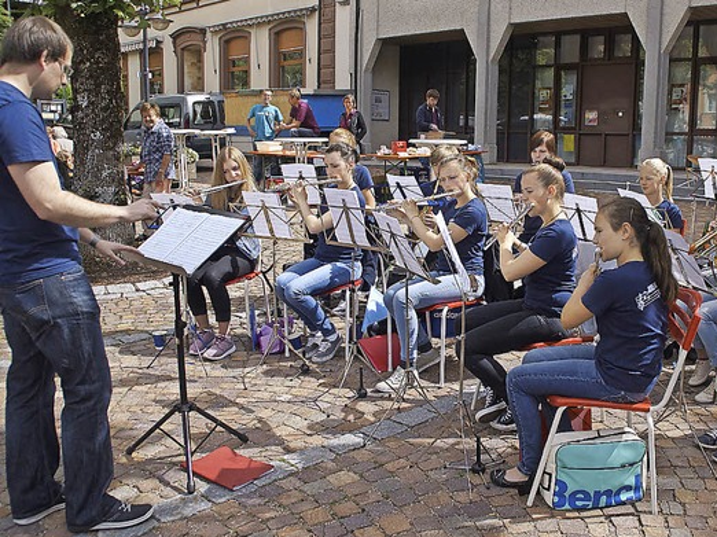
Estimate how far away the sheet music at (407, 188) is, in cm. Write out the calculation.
Edges: (386, 174), (423, 196)
Actual span ≈ 39.4 cm
Span in pixels = √((423 − 386)² + (196 − 174)²) = 43 px
Focal length ≈ 830 px
Distance = focal length × actual span / span in pixels = 830 × 39.4 / 43 = 760.5 cm
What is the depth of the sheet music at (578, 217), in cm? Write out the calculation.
Edges: (581, 195), (581, 239)
Actual span ≈ 29.5 cm
Span in pixels = 239 − 195 = 44 px
Distance = focal length × actual span / span in pixels = 830 × 29.5 / 44 = 556.5 cm
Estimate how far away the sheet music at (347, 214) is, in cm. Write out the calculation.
Edges: (347, 189), (347, 246)
Actual span ≈ 35.1 cm
Span in pixels = 246 − 189 = 57 px
Distance = focal length × actual span / span in pixels = 830 × 35.1 / 57 = 511.1 cm
